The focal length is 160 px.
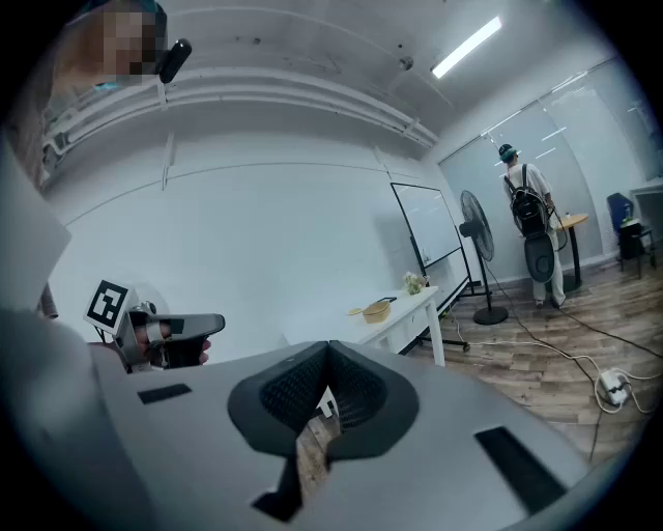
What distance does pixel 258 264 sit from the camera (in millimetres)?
1083

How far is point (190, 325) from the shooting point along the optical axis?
0.498 ft

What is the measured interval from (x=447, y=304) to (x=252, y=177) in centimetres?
292.0

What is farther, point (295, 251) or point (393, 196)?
point (393, 196)

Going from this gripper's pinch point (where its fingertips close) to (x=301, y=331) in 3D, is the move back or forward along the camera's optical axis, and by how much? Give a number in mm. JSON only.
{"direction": "forward", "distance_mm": 842}

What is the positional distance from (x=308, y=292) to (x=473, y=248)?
3.062 meters

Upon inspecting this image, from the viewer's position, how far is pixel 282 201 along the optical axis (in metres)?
1.260

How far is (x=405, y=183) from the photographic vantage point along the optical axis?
7.136 ft

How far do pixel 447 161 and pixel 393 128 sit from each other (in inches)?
53.25

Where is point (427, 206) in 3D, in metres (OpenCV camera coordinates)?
(1.217, -0.701, 1.699)

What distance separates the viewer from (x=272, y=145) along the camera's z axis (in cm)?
135.7

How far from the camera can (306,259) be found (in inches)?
48.86

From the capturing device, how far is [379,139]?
2270 mm

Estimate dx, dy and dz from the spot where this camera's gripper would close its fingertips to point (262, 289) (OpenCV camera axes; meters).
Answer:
(-0.464, 0.134, 0.953)

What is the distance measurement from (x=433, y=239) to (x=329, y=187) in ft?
4.217

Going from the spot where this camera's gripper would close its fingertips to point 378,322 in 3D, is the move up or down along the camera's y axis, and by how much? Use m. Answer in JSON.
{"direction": "down", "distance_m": 0.233}

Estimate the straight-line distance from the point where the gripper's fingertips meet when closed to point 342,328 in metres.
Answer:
0.765

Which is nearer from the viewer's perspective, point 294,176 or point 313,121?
point 294,176

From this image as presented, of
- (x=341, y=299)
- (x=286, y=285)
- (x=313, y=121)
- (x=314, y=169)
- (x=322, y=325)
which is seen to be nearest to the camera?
(x=322, y=325)

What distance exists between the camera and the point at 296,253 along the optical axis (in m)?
1.221

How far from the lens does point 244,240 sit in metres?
1.075

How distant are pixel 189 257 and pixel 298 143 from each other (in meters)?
1.587

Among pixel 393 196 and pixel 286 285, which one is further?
pixel 393 196

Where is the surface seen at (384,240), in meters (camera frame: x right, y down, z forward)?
(0.614, -0.258, 1.662)

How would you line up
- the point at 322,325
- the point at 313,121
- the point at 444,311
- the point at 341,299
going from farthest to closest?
the point at 444,311
the point at 313,121
the point at 341,299
the point at 322,325

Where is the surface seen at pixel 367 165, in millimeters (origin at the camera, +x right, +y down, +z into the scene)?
(512, -1315, 1877)

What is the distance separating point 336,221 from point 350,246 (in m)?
0.270
